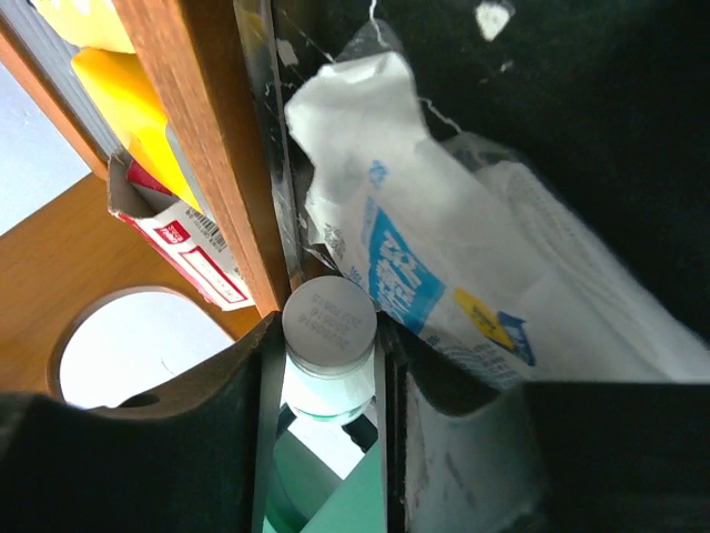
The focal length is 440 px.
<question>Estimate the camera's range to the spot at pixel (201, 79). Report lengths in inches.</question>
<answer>~2.5 in</answer>
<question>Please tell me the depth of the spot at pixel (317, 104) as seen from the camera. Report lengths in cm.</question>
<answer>~8.2 cm</answer>
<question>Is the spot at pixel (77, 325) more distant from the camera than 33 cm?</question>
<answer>no</answer>
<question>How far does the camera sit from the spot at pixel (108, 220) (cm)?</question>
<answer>~27.8 cm</answer>
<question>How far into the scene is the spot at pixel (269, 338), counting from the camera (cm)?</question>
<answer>~11.5 cm</answer>
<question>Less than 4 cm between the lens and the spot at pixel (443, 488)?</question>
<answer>no</answer>
